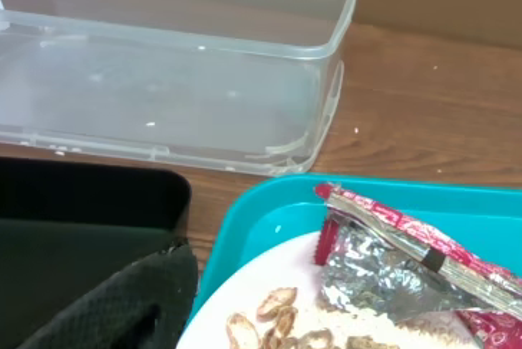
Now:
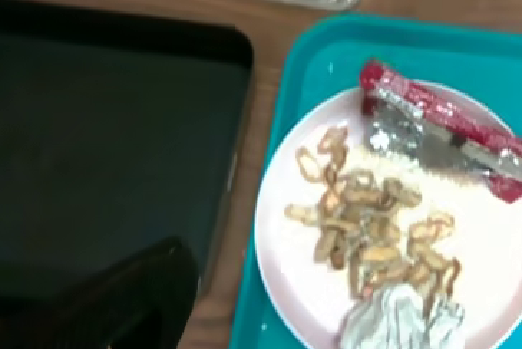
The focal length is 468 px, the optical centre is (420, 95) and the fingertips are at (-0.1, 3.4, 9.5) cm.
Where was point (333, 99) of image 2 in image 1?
[280, 247]
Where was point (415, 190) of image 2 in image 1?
[390, 348]
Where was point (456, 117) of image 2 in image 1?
[431, 237]
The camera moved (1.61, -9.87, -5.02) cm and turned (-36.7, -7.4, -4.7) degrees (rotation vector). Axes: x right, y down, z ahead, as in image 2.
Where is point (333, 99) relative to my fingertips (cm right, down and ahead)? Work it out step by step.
In image 1: (280, 247)
Lens distortion: small
With the camera's turn undone = (280, 247) rotated by (36.7, 7.4, 4.7) degrees = (345, -73)
Disparity in y = -73 - 99 = -172 px
Pixels from centre = -73 - 95 = -168 px
Depth = (focal length * move down - pixels from centre * move ahead) / disparity = (468 * (-9.87) - (-168) * (-5.02)) / (-172) = (-4619.16 - 843.36) / (-172) = -5462.52 / (-172) = 31.8 cm
Right of the camera = (x - centre x) * depth / focal length = (333 - 420) * 31.8 / 468 = -5.9 cm
Down from the camera = (y - centre y) * depth / focal length = (99 - 95) * 31.8 / 468 = 0.3 cm
Offset = (right, down, depth) - fingertips = (-5.9, 0.3, 31.8) - (-0.1, 3.4, 9.5) = (-5.8, -3.1, 22.3) cm
If I closed now, would that point be between the fingertips? no
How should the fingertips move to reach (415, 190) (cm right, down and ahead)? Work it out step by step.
In image 1: (390, 348)
Lens distortion: small
With the camera's turn undone = (390, 348) rotated by (36.7, 7.4, 4.7) degrees = (446, 26)
Disparity in y = 26 - 190 = -164 px
Pixels from centre = 26 - 95 = -69 px
Depth = (focal length * move down - pixels from centre * move ahead) / disparity = (468 * (-9.87) - (-69) * (-5.02)) / (-164) = (-4619.16 - 346.38) / (-164) = -4965.54 / (-164) = 30.3 cm
Right of the camera = (x - centre x) * depth / focal length = (415 - 420) * 30.3 / 468 = -0.3 cm
Down from the camera = (y - centre y) * depth / focal length = (190 - 95) * 30.3 / 468 = 6.2 cm
Offset = (right, down, depth) - fingertips = (-0.3, 6.2, 30.3) - (-0.1, 3.4, 9.5) = (-0.2, 2.8, 20.8) cm
If I closed now, would that point be between the fingertips? no
